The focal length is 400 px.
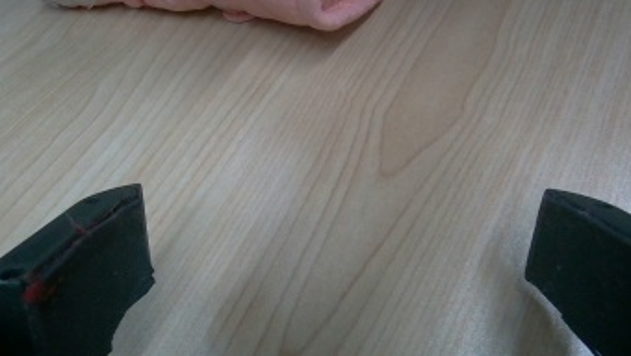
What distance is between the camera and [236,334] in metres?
0.106

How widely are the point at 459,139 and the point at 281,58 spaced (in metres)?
0.076

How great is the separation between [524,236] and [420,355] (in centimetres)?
4.2

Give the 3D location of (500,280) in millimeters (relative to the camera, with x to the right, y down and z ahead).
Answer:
(47, 26, 102)

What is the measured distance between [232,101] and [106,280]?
94 millimetres

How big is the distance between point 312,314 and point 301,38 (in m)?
0.110

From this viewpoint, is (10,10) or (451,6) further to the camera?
(10,10)

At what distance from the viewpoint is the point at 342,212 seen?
0.120 metres

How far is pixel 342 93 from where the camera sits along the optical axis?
5.71 inches

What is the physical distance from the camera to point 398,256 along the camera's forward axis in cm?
11.0

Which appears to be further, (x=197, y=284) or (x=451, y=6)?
(x=451, y=6)

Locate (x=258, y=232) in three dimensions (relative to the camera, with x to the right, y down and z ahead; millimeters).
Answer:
(-17, 17, 122)

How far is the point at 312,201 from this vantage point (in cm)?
12.4

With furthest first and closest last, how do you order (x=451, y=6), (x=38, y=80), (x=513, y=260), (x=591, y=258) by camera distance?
(x=38, y=80) → (x=451, y=6) → (x=513, y=260) → (x=591, y=258)

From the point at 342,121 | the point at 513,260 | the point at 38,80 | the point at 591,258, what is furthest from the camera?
the point at 38,80

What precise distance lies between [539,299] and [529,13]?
0.105 m

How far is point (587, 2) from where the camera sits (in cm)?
14.7

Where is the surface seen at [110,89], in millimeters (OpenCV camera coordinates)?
(-88, -38, 170)

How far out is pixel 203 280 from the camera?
0.382 feet

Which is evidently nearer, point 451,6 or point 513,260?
point 513,260

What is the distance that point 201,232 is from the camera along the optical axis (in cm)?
12.5

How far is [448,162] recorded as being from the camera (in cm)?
12.3

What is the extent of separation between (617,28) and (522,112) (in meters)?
0.048
